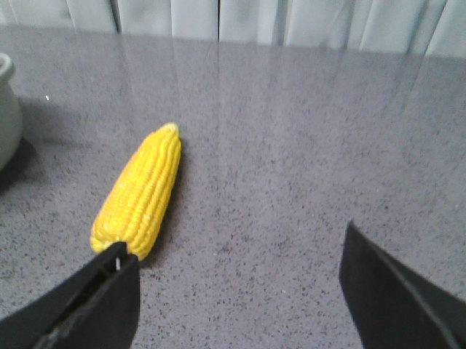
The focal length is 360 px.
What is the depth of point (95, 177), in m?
0.38
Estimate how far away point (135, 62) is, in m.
0.61
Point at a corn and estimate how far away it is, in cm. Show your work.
Position in the image: (142, 193)
Opposite edges: (116, 181), (170, 199)
Size in pixels = √((170 - 116)² + (199 - 181)²) = 57 px
Real size ≈ 5.0 cm
Distance = focal length · real size / size in pixels = 360 · 5.0 / 57 = 31.6 cm
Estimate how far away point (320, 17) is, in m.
0.65
